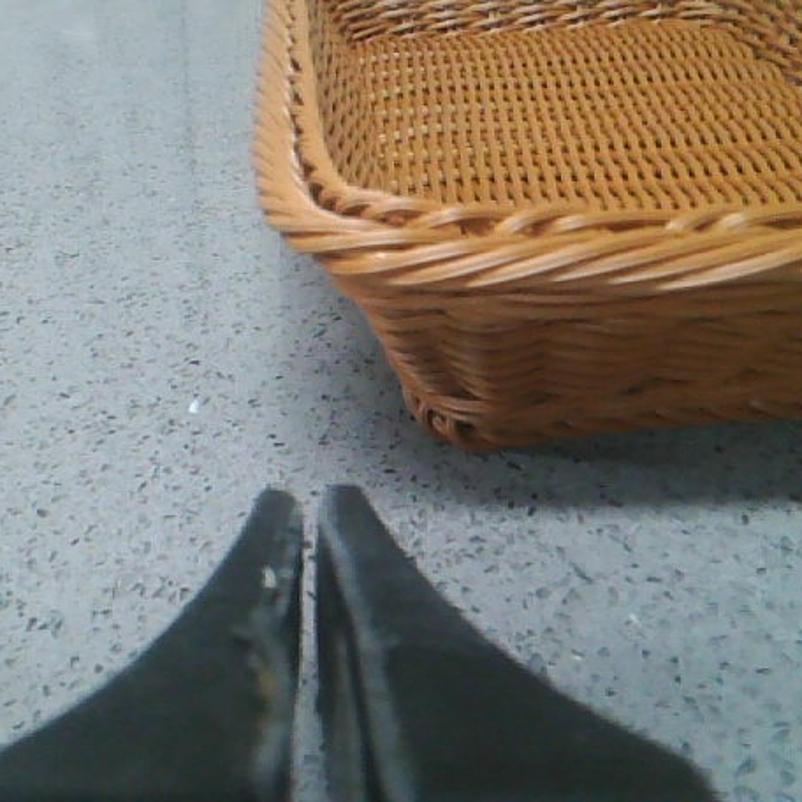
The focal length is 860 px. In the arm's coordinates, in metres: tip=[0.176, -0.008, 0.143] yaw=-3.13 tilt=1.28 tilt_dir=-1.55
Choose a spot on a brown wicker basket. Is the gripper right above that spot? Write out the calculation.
Brown wicker basket: pixel (575, 176)
Where the gripper would land: (301, 750)
Offset right in the image: about 0.091 m
Offset up in the image: about 0.191 m
Image right, in the arm's axes = (cos(yaw), sin(yaw)) = (cos(-3.13), sin(-3.13)) = (-1.000, -0.012)
Image up, in the arm's axes = (-sin(yaw), cos(yaw)) = (0.012, -1.000)
Move = offset right * image right + offset up * image up = 0.091 * (-1.000, -0.012) + 0.191 * (0.012, -1.000) = (-0.089, -0.192) m
New position = tip + move = (0.176, -0.008) + (-0.089, -0.192) = (0.087, -0.200) m
Length of the move = sqrt((-0.089)^2 + (-0.192)^2) = 0.212 m
Lined up (within 0.02 m)? 0.212 >= 0.02, so no
